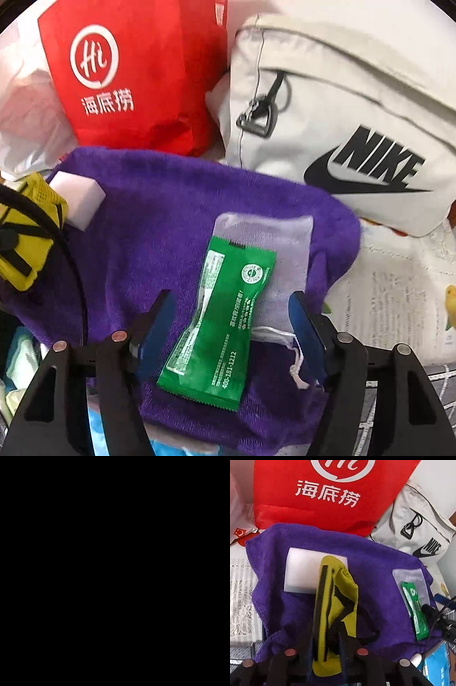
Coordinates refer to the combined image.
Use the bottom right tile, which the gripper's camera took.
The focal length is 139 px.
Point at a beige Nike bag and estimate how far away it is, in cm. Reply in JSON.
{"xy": [418, 532], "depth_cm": 24.0}
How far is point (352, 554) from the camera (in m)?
0.242
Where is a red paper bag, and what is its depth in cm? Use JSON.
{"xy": [332, 479], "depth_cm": 14.6}
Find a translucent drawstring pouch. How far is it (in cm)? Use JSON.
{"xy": [411, 578], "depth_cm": 27.5}
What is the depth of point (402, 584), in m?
0.257
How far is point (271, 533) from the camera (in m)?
0.173
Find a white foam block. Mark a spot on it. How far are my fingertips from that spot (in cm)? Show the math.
Where the fingertips would meet: at (325, 626), depth ≈ 13.1 cm
White foam block: at (300, 571), depth ≈ 16.1 cm
Ahead = object depth - fingertip depth = 16.1 - 13.1 = 3.0 cm
Right of the fingertips ≈ -2.9 cm
Down from the fingertips ≈ -5.7 cm
Total distance = √(ahead² + right² + down²) = √(3.0² + (-2.9)² + (-5.7)²) = 7.1 cm
